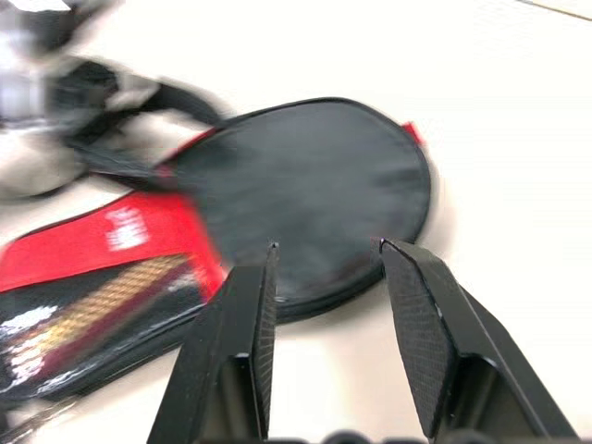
**how far away is pixel x=233, y=236 from the camera in this shot
(in mm) Format: JSON**
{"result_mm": 216}

**What depth would a depth sensor at the camera report for the case at pixel x=314, y=185? (in mm) Format: JSON**
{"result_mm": 231}

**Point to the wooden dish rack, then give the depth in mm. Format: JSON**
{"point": null, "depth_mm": null}

